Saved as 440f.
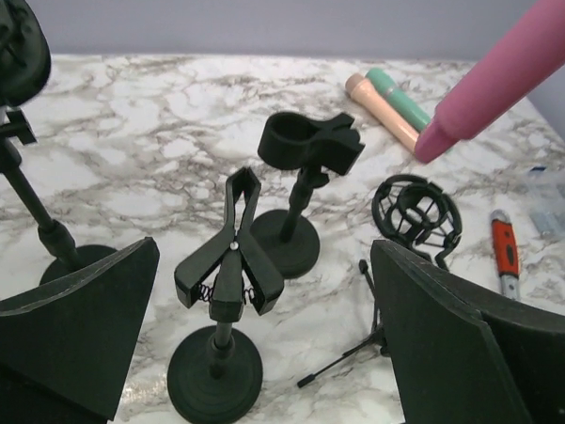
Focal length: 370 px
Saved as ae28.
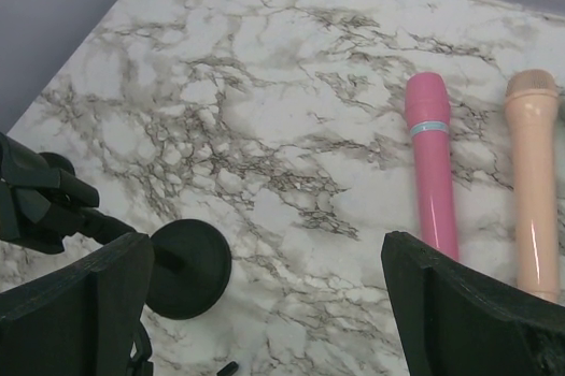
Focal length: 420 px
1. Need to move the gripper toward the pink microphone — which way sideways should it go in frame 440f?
Right
